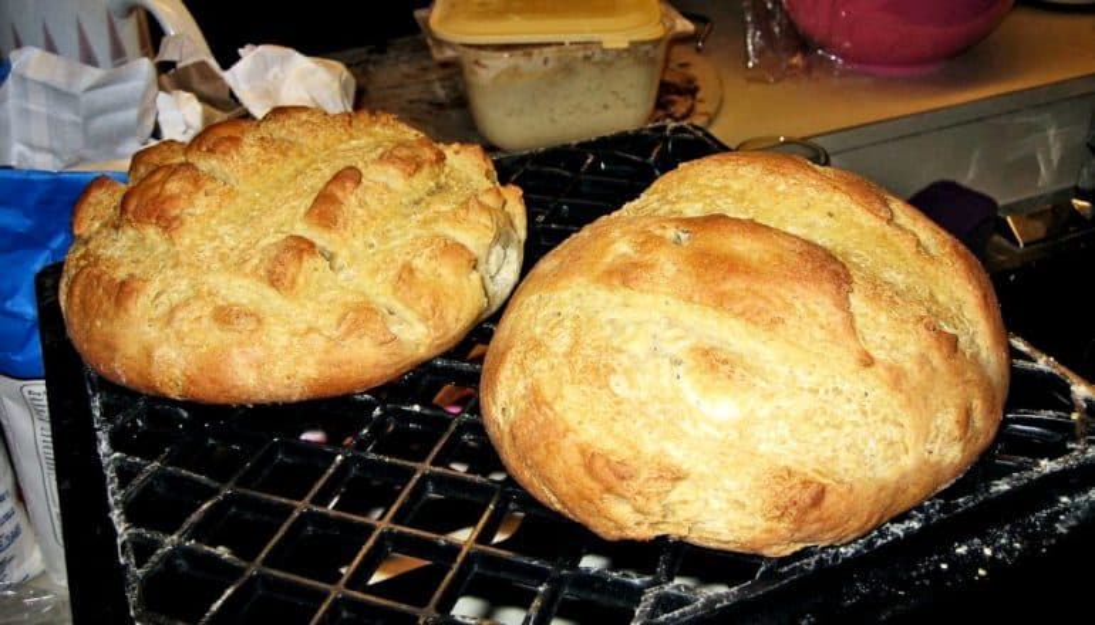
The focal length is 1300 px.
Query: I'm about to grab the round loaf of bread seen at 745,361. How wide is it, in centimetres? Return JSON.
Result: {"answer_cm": 23.0}
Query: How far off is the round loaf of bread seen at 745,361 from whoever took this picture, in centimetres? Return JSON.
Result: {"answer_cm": 55.8}
